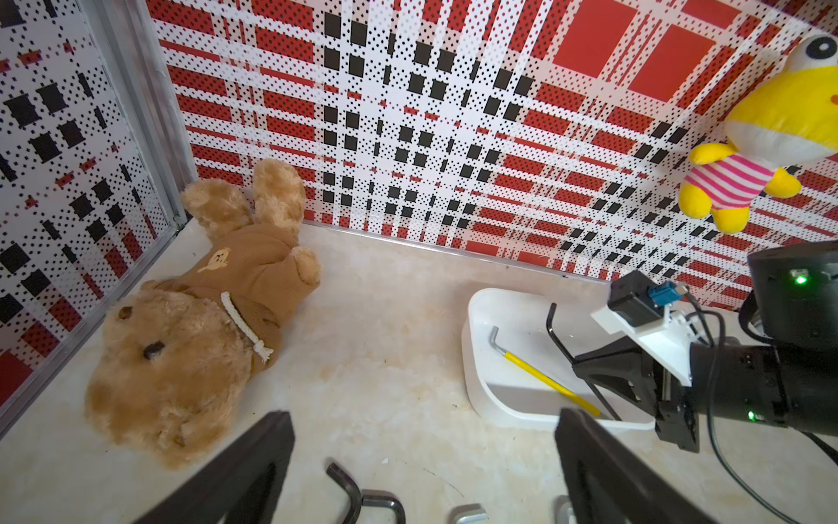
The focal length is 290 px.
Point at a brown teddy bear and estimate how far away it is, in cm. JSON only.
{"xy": [194, 326], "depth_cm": 25.1}
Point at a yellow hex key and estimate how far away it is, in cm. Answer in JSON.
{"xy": [544, 379], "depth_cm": 41.4}
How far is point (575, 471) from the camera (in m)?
0.085
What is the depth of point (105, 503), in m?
0.238
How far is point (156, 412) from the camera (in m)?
0.222
